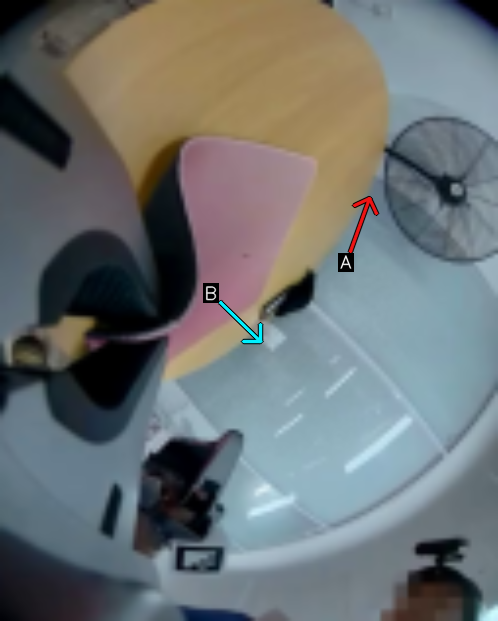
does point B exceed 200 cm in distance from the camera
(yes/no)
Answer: No
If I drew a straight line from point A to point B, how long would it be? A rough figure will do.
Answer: 117 cm
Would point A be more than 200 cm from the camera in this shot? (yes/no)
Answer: No
